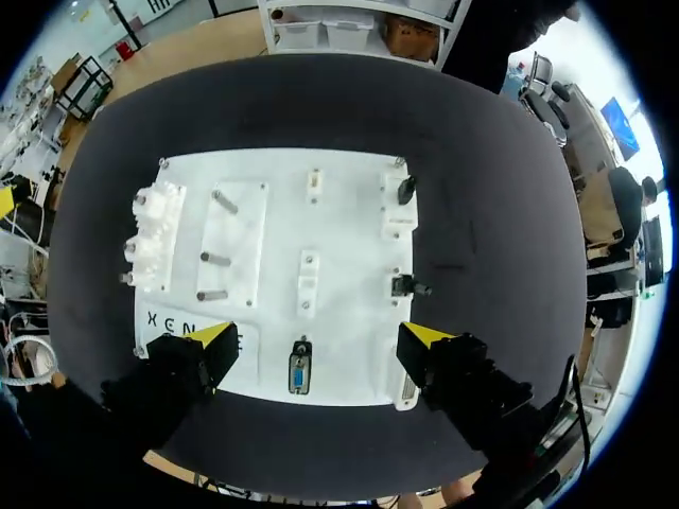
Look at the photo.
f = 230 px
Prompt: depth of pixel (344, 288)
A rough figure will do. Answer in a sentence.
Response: Seen from the camera, pixel (344, 288) lies at a depth of 19 cm.

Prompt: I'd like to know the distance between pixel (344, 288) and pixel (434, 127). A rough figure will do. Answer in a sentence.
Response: The real-world distance between pixel (344, 288) and pixel (434, 127) is approximately 23 cm.

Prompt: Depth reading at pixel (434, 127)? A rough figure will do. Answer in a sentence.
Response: Measured from the camera, pixel (434, 127) is 24 cm away.

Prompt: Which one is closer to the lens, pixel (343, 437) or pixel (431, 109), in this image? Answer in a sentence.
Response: Of pixel (343, 437) and pixel (431, 109), the one in front from the camera's view is pixel (343, 437).

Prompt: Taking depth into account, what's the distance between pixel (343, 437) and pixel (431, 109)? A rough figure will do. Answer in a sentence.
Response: From pixel (343, 437) to pixel (431, 109) it is 42 cm.

